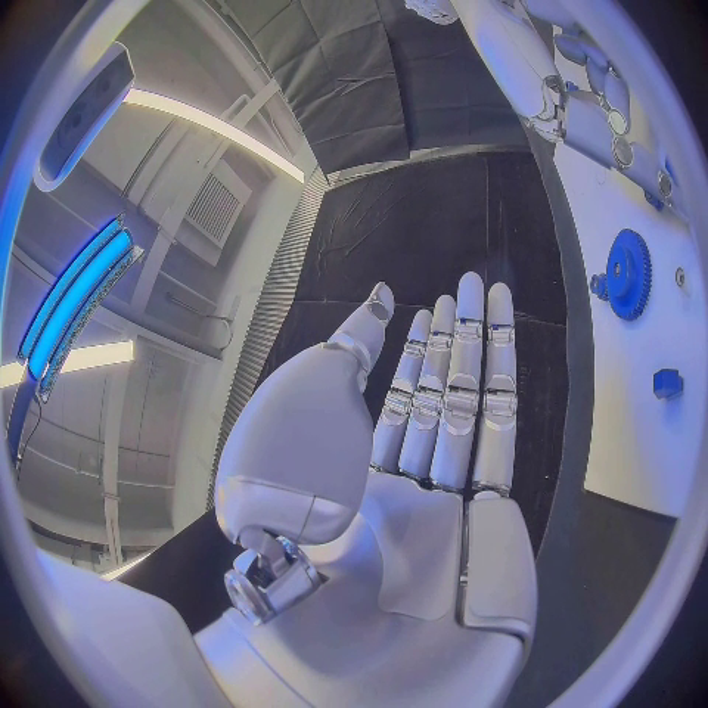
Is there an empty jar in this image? no
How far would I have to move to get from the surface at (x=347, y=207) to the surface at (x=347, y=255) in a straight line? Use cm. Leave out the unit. 32.4
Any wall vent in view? yes
